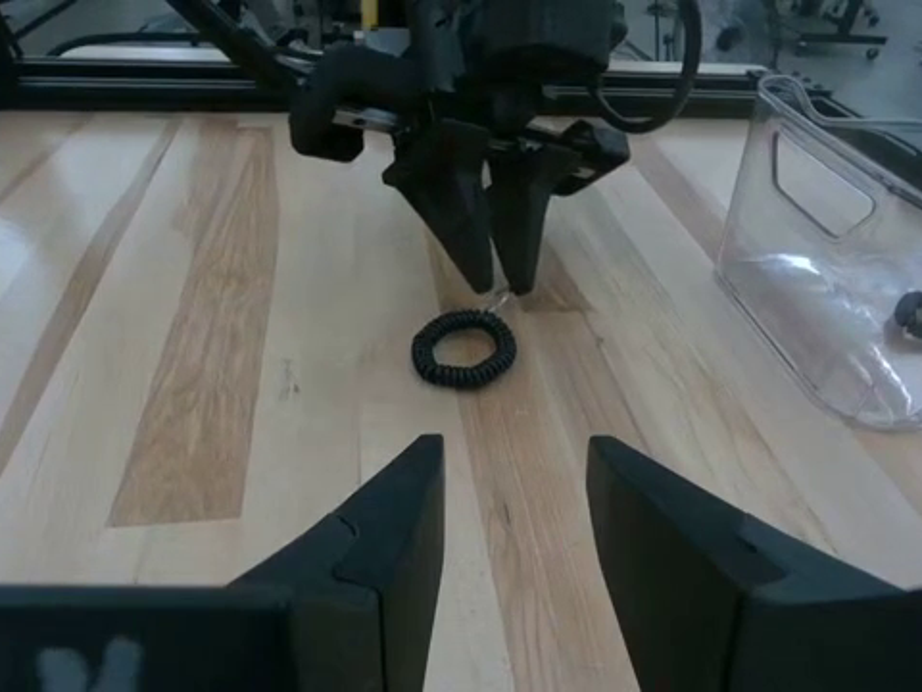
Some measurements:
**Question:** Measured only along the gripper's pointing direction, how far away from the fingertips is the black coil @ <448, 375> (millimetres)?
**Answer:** 162mm

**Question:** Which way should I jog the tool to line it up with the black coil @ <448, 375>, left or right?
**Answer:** left

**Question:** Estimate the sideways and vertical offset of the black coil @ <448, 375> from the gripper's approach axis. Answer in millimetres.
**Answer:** left: 17mm / down: 52mm

